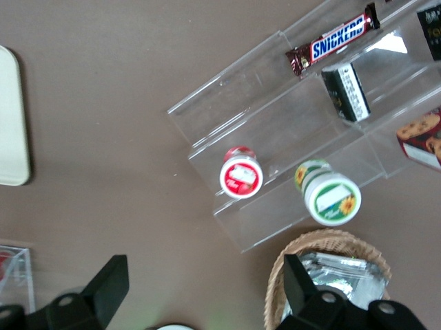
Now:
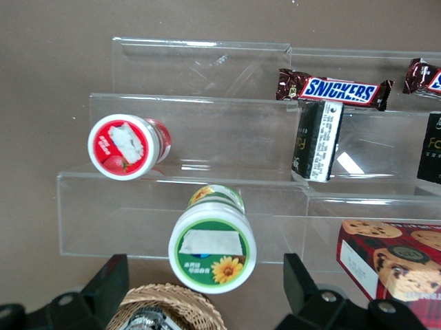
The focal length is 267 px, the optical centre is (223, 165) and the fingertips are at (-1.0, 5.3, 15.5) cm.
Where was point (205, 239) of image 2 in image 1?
[327, 198]
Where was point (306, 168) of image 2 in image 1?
[351, 115]
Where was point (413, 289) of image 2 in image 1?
out of view
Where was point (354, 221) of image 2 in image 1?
[404, 126]
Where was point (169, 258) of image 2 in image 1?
[315, 217]
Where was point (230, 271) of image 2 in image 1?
[350, 204]
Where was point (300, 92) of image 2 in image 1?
[310, 59]
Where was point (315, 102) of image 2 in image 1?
[330, 72]
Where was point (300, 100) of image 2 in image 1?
[314, 65]
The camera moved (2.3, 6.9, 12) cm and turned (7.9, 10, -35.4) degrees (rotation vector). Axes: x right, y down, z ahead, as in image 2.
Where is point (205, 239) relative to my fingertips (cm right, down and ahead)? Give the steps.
In image 1: (327, 198)
Lens distortion: small
Without the rotation = (327, 198) rotated by (-7.9, -10, 35.4) degrees = (233, 273)
Disparity in y = 273 - 239 = 34 px
Pixels from centre = 273 - 165 = 108 px
Depth = (focal length * move down - pixels from centre * move ahead) / disparity = (267 * 6.9 - 108 * 12) / 34 = (1842.3 - 1296) / 34 = 546.3 / 34 = 16.1 cm
Right of the camera = (x - centre x) * depth / focal length = (205 - 223) * 16.1 / 267 = -1.1 cm
Down from the camera = (y - centre y) * depth / focal length = (239 - 165) * 16.1 / 267 = 4.5 cm
From the fingertips = (right, down, depth) - fingertips = (-1.1, 4.5, 16.1) - (-1.0, 5.3, 15.5) = (-0.1, -0.8, 0.6) cm
Between the fingers? maybe
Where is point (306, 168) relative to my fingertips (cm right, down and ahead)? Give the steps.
In image 1: (351, 115)
Lens distortion: small
Without the rotation = (351, 115) rotated by (-7.9, -10, 35.4) degrees = (295, 217)
Disparity in y = 217 - 168 = 49 px
Pixels from centre = 217 - 165 = 52 px
Depth = (focal length * move down - pixels from centre * move ahead) / disparity = (267 * 6.9 - 52 * 12) / 49 = (1842.3 - 624) / 49 = 1218.3 / 49 = 24.9 cm
Right of the camera = (x - centre x) * depth / focal length = (306 - 223) * 24.9 / 267 = 7.7 cm
Down from the camera = (y - centre y) * depth / focal length = (168 - 165) * 24.9 / 267 = 0.3 cm
From the fingertips = (right, down, depth) - fingertips = (7.7, 0.3, 24.9) - (-1.0, 5.3, 15.5) = (8.7, -5.0, 9.4) cm
Between the fingers? no
